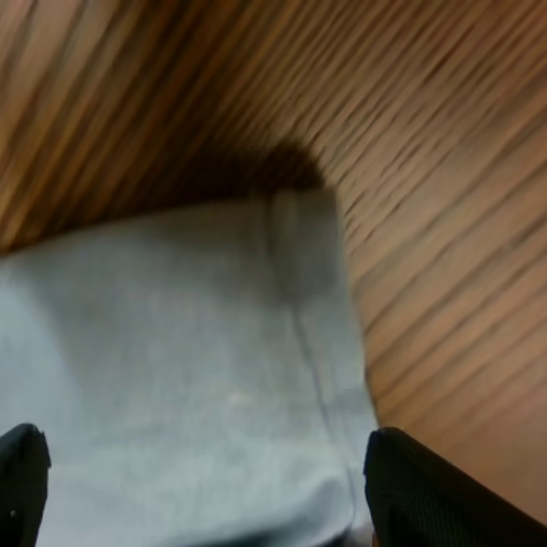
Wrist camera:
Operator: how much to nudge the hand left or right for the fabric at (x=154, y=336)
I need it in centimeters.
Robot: 1.4 cm to the left, more or less.
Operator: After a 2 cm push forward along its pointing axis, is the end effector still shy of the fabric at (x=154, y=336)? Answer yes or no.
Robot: Yes
